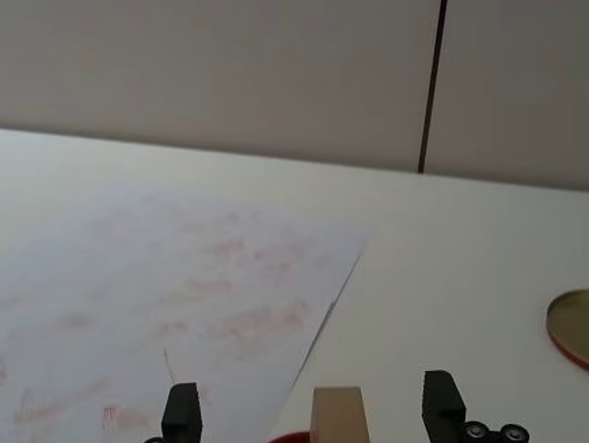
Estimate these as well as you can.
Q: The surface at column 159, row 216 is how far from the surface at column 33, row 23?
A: 24 centimeters
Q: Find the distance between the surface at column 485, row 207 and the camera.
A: 40 centimeters
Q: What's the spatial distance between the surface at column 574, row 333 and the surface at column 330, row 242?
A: 16 centimeters
